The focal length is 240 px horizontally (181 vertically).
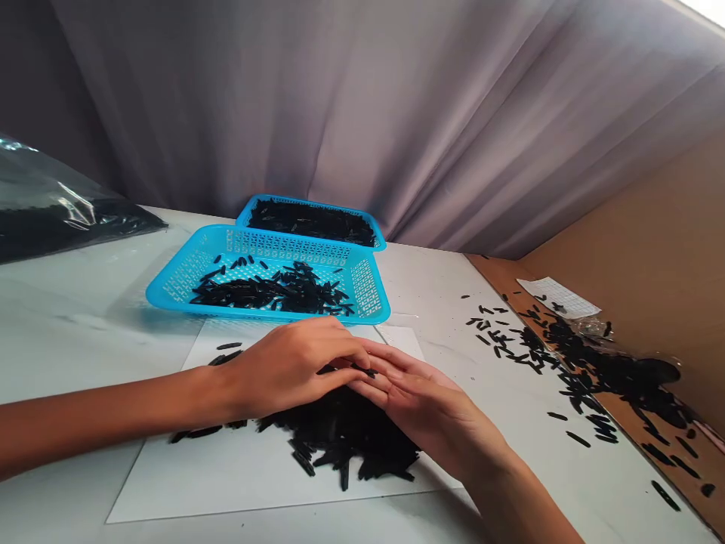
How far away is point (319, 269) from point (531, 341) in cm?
40.9

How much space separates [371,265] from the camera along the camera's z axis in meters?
0.39

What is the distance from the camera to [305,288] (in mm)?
369

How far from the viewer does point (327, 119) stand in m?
0.38

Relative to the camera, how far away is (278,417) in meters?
0.22

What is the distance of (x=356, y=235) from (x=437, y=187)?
214mm

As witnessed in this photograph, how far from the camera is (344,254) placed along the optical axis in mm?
430

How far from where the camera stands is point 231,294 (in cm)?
31.3

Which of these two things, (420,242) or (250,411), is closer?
(250,411)

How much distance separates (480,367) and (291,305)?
29.7 cm

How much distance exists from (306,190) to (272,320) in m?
0.38

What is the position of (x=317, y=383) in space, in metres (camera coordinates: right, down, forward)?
(-0.037, 0.118, 0.188)

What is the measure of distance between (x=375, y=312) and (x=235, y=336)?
182 mm

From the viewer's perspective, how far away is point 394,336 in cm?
35.6

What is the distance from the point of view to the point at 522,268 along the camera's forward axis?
0.69 meters

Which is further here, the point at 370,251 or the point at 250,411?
the point at 370,251

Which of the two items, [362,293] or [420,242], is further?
[420,242]

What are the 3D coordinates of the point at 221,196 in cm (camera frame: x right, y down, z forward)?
(-29.8, -21.1, 45.7)

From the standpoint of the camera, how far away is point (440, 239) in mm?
625

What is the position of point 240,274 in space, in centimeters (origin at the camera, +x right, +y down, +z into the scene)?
(-19.4, 0.6, 35.3)

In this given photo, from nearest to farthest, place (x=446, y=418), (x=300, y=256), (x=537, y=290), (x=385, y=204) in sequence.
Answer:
(x=446, y=418) < (x=300, y=256) < (x=385, y=204) < (x=537, y=290)

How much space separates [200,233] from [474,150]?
496mm

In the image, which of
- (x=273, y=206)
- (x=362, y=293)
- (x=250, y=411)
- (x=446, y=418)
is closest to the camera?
(x=250, y=411)
